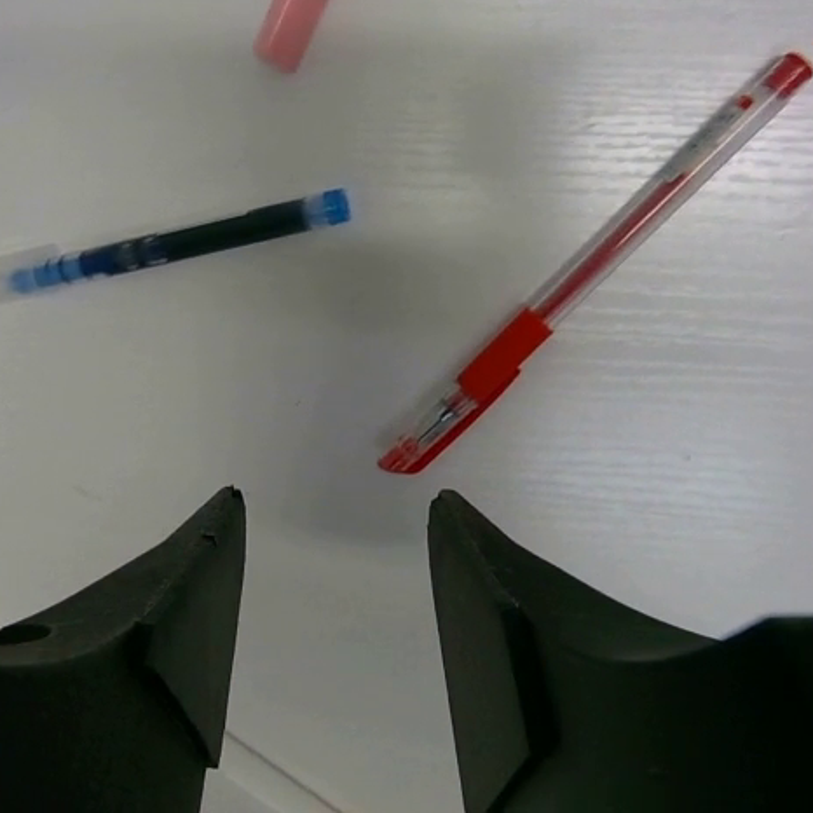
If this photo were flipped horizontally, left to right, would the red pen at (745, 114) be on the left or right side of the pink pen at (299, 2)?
Left

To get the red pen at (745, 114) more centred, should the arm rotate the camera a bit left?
No

